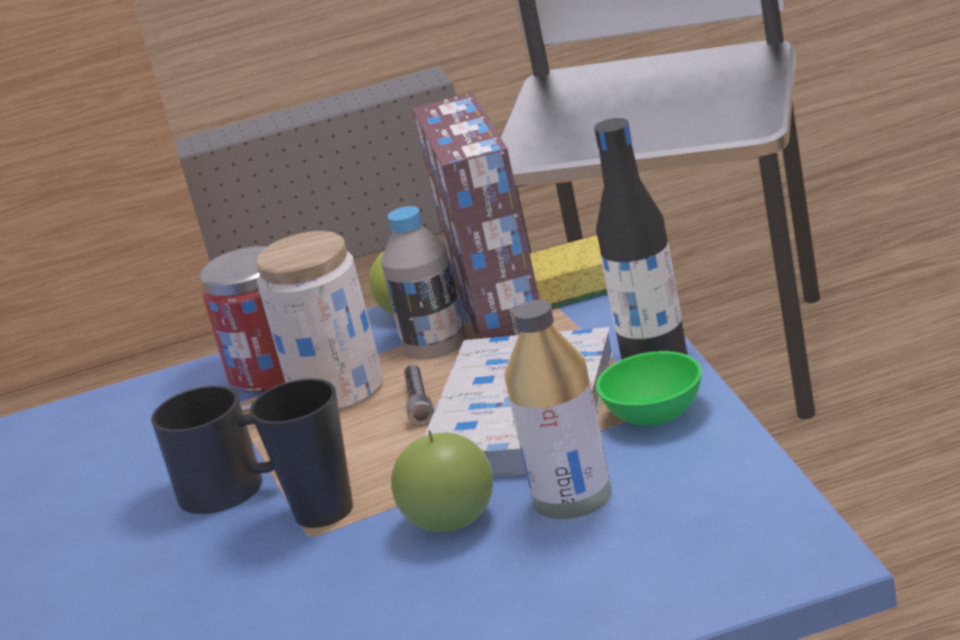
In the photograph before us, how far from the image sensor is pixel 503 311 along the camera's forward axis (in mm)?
1759

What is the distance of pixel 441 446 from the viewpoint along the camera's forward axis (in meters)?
1.490

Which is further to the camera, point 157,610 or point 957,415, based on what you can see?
point 957,415

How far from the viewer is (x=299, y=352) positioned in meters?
1.710

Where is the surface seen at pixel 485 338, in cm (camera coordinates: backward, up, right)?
(-176.7, -1.7, 0.5)

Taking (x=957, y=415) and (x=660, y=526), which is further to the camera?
(x=957, y=415)

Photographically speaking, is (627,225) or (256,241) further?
(256,241)

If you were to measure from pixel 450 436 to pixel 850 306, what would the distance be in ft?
5.735

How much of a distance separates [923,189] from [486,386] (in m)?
2.003

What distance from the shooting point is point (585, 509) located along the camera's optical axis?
1.495 meters

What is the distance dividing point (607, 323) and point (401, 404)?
0.708 feet

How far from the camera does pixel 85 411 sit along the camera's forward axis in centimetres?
185.0

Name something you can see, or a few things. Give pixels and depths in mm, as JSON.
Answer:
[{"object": "mug", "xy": [208, 451], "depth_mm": 1594}, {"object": "bowl", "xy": [650, 387], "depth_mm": 1639}]

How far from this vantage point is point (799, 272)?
3276mm

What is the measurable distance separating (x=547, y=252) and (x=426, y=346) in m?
0.170

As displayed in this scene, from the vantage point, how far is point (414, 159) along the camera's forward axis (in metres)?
3.678

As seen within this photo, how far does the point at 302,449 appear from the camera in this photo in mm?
1520

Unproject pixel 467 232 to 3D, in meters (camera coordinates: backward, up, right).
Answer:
(-1.720, 0.080, -0.011)
